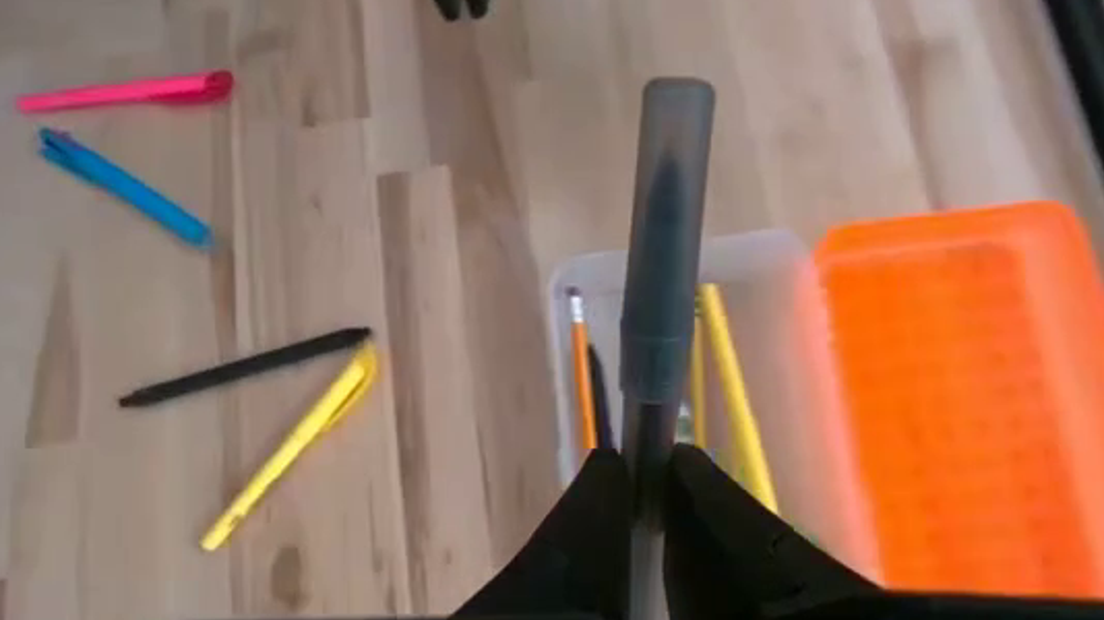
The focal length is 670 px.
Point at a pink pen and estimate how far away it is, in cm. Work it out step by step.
Pixel: (182, 89)
Opposite edges: (19, 109), (233, 83)
Size in the image = √((233 − 19)² + (109 − 83)²) = 216 px
Actual size ≈ 13.9 cm
Distance = focal length × actual size ÷ size in the image = 670 × 13.9 ÷ 216 = 43.1 cm
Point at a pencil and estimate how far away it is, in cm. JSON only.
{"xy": [573, 294], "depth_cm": 35.6}
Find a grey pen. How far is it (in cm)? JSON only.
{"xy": [660, 257], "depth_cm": 9.2}
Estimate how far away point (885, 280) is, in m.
0.357
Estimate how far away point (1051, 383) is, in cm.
33.9
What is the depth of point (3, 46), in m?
0.429
